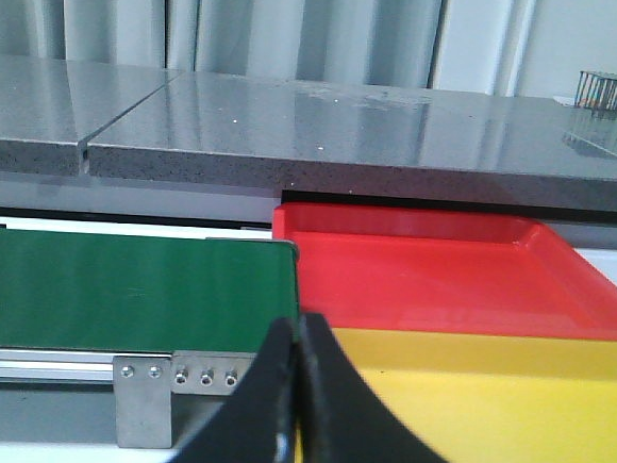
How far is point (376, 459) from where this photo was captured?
65 mm

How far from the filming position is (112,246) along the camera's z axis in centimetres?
41.5

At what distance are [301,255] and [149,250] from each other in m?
0.20

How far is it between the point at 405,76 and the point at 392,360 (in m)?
0.94

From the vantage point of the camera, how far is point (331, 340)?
3.95 inches

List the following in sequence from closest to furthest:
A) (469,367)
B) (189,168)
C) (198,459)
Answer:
(198,459), (469,367), (189,168)

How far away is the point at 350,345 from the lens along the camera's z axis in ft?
1.34

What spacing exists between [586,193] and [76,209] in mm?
596

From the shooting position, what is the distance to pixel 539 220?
0.64 meters

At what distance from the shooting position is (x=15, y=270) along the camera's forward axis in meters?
0.37

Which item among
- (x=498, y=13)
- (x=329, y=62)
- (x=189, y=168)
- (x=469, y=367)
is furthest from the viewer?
(x=329, y=62)

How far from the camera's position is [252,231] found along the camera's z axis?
62.8 centimetres

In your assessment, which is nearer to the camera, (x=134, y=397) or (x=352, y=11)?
(x=134, y=397)

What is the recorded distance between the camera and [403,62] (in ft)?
3.96

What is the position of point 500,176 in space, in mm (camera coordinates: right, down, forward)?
(218, -63, 601)

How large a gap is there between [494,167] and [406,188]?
0.11 metres

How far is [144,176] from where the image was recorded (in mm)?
590

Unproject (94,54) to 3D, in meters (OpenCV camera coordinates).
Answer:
(-0.487, -0.401, 1.173)

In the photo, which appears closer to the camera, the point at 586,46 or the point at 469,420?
the point at 469,420

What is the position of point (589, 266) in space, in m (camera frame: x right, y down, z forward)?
(0.281, 0.035, 0.538)

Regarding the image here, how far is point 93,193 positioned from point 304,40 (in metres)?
0.74

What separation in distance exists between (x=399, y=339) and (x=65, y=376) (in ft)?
0.77

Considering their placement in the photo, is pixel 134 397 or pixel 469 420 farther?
pixel 469 420
